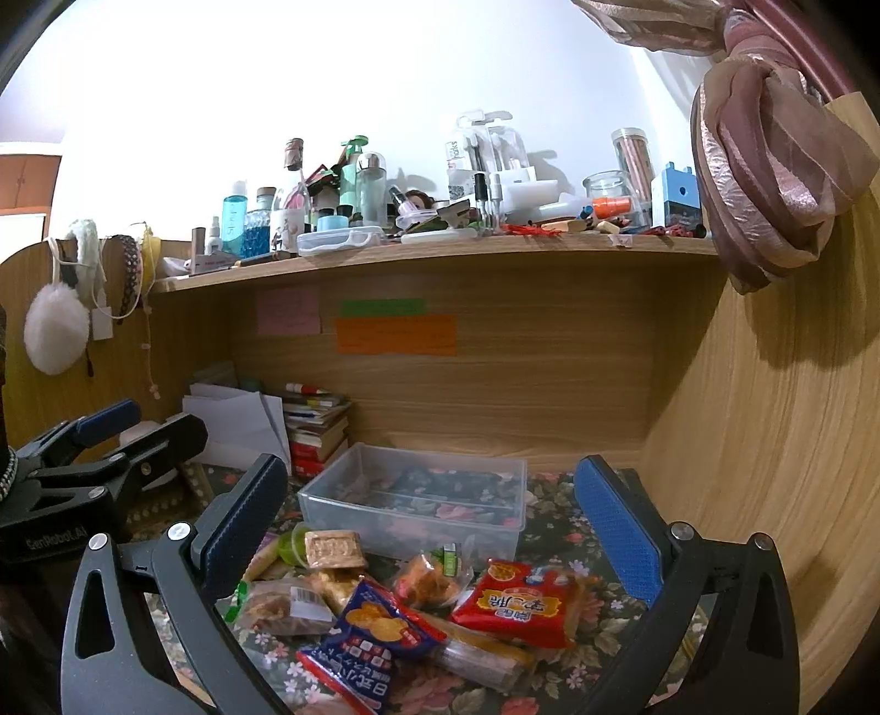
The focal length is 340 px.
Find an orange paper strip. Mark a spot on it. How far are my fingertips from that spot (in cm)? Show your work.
Where the fingertips would meet: at (435, 461), depth ≈ 12.9 cm
Orange paper strip: at (401, 334), depth ≈ 54.4 cm
Forward = object depth - fingertip depth = 54.4 - 12.9 = 41.5 cm
Right of the fingertips ≈ -5.0 cm
Down from the fingertips ≈ -8.9 cm
Distance = √(forward² + right² + down²) = √(41.5² + (-5.0)² + (-8.9)²) = 42.7 cm
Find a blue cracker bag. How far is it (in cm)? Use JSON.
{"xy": [377, 629], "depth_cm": 19.2}
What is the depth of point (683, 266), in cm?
32.6
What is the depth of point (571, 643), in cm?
18.6
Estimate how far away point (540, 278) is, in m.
0.473
